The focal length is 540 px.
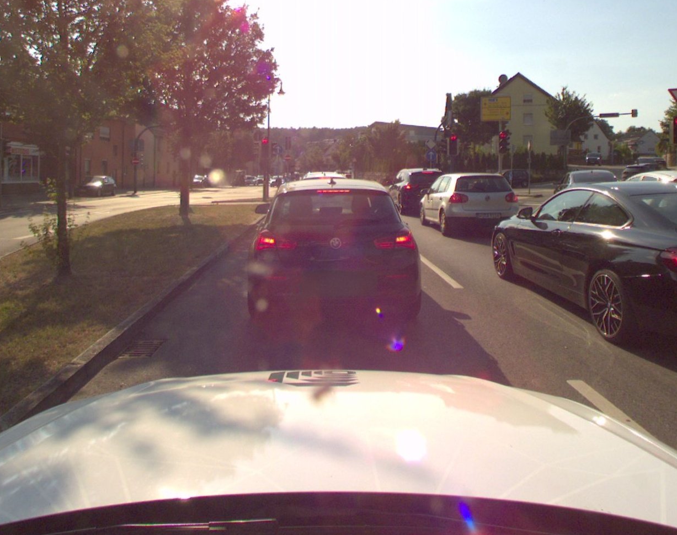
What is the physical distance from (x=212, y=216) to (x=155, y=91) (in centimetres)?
448

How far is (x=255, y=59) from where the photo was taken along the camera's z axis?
16.7 meters

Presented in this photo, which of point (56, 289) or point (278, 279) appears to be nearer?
point (278, 279)

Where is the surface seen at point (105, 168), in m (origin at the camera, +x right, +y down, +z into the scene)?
(-21.76, -9.02, 47.54)

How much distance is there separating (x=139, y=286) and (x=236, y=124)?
10.9 m

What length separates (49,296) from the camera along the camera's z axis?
5999mm

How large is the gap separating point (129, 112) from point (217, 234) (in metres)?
5.73

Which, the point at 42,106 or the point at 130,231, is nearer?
the point at 42,106

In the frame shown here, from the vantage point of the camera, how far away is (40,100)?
608 centimetres

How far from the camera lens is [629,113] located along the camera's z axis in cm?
5010

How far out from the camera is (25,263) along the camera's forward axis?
826 cm

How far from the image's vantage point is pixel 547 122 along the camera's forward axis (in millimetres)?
66994

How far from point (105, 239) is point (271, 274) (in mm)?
7771

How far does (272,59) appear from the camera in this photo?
1655 centimetres

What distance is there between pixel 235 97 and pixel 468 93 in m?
42.8

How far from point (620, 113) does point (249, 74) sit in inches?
1826

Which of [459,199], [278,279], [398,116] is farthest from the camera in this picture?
[398,116]

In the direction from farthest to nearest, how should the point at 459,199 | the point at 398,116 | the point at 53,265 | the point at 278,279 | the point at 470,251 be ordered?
the point at 398,116 → the point at 459,199 → the point at 470,251 → the point at 53,265 → the point at 278,279

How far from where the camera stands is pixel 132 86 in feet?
21.4

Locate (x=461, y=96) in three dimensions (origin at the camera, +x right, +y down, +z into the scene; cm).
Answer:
(1245, -1737, 5353)

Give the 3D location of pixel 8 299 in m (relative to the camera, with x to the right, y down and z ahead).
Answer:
(-3.67, 0.34, 5.86)

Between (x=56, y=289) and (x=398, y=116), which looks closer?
(x=56, y=289)

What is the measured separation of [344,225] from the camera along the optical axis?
5.00 m
